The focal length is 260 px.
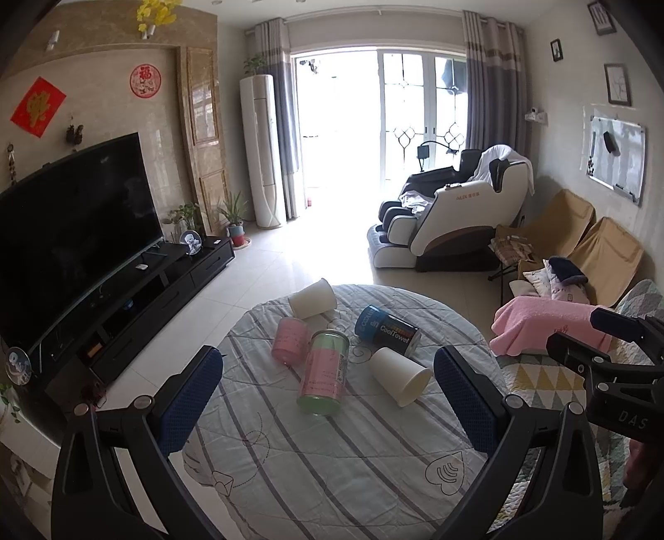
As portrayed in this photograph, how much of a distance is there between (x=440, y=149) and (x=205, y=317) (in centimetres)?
244.1

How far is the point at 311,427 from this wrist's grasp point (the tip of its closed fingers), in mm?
281

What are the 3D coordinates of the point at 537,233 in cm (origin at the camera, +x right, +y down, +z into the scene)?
(167.6, -31.8, 150.0)

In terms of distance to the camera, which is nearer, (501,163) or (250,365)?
(250,365)

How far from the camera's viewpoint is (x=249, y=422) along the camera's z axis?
33.6cm

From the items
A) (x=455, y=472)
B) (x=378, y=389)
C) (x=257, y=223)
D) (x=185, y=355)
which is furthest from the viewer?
(x=257, y=223)

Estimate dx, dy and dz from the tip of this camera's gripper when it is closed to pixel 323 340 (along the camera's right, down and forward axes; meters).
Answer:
(-0.003, 0.075, 0.276)

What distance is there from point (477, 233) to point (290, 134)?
213.8 cm

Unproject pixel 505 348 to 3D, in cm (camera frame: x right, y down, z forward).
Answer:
(66.9, 27.9, 75.3)

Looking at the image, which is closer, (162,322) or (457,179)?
(162,322)

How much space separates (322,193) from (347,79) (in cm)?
155.1

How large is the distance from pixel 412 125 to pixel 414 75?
601 mm

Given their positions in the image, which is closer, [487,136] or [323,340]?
[323,340]

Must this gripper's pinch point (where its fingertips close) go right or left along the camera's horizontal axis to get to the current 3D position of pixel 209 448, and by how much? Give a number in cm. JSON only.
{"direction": "left", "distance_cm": 17.6}

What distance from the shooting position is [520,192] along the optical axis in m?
1.50

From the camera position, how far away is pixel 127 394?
1005mm

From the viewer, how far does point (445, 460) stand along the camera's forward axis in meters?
0.26

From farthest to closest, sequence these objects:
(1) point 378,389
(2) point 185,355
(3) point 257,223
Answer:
(3) point 257,223
(2) point 185,355
(1) point 378,389

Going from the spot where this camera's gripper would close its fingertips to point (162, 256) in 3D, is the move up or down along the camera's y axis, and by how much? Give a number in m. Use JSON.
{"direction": "up", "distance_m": 0.150}

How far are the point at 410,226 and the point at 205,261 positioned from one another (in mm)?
1576

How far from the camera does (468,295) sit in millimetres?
1657

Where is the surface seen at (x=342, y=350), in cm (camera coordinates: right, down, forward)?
(2.6, 12.4, 39.6)

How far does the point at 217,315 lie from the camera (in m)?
1.60

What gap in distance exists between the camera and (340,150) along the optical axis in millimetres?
2894

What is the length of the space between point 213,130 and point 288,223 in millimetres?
1358

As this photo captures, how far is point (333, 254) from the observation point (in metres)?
2.22

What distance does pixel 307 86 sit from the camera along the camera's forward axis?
256.1cm
